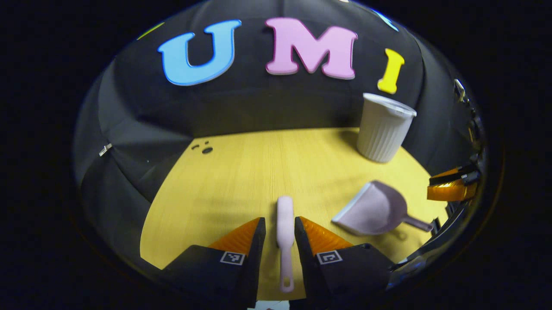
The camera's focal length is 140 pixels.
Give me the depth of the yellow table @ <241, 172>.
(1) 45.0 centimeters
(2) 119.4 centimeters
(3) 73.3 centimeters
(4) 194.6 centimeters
(1)

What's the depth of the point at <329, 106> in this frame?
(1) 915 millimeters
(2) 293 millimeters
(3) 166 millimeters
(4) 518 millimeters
(4)

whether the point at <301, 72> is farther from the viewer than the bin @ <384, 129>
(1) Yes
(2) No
(1)

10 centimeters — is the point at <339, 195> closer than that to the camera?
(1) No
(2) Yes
(1)

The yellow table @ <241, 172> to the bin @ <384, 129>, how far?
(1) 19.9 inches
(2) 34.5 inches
(1)

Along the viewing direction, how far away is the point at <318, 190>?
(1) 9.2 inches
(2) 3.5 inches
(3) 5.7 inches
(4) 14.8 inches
(4)

